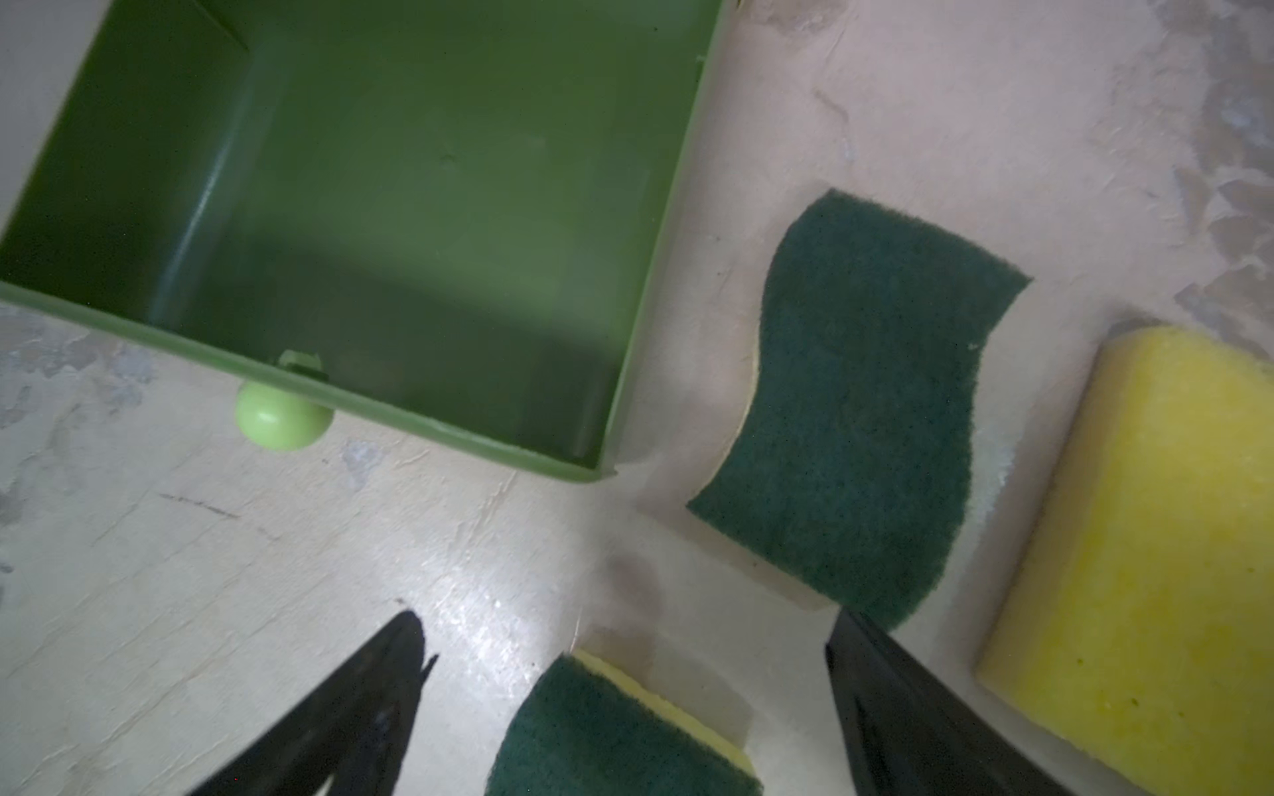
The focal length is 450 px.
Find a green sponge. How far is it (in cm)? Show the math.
Pixel: (838, 487)
Edges: (802, 579), (925, 223)
Size in the image = √((925 − 802)² + (579 − 223)²) = 377 px
Physical size ≈ 11.0 cm
Distance = focal length × physical size / size in the image = 450 × 11.0 / 377 = 13.1 cm
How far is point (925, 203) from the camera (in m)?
0.17
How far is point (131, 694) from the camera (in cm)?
16.0
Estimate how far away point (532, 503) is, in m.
0.16
